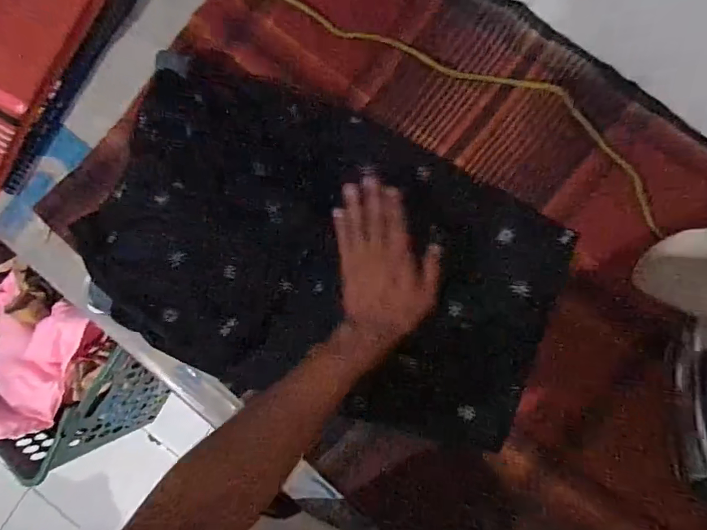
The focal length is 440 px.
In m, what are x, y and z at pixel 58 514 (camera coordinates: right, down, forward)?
(-0.935, 0.790, 1.366)

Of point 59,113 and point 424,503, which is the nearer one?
point 424,503

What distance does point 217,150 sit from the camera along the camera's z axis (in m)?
0.540

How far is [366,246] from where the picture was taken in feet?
1.690

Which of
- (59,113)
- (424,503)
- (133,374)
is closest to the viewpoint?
(424,503)

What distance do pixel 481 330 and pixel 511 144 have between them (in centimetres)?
23.7

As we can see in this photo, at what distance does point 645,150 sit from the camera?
0.528 meters

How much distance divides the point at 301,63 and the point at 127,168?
0.862 feet

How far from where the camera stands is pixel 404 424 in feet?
1.814

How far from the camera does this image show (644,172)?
1.745 ft

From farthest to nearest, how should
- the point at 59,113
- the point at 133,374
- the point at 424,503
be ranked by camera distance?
the point at 133,374 > the point at 59,113 > the point at 424,503

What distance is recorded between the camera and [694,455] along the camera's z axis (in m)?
0.509

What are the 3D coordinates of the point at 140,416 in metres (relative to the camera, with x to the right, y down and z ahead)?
(-0.503, 0.358, 1.021)

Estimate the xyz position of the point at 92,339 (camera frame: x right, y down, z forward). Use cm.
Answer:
(-51.3, 14.6, 84.9)

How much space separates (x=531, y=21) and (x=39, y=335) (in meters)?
1.018

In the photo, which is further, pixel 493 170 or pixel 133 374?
pixel 133 374

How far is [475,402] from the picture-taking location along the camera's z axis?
551 millimetres

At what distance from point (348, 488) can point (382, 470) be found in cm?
4.7

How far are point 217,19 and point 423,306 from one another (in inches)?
18.22

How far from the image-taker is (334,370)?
455mm

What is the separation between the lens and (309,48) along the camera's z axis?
22.18 inches

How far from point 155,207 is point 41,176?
189 mm

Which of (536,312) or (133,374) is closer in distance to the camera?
(536,312)
